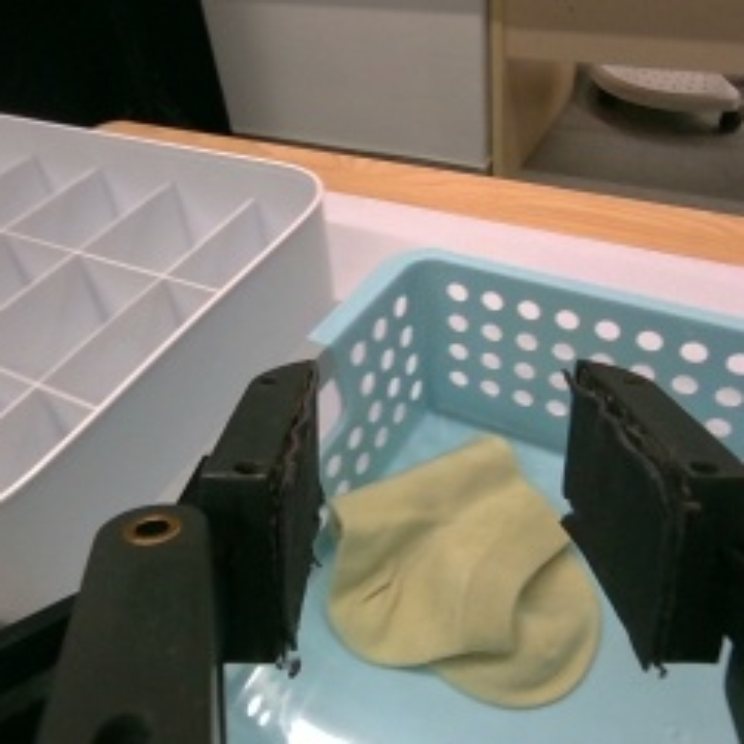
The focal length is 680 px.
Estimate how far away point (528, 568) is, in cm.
23.5
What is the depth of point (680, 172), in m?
1.589
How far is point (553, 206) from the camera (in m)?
0.467
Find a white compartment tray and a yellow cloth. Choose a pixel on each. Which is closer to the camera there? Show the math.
White compartment tray: pixel (72, 261), depth ≈ 34.7 cm
Yellow cloth: pixel (460, 596), depth ≈ 23.0 cm
Depths: 23.0 < 34.7
Closer to the camera: yellow cloth
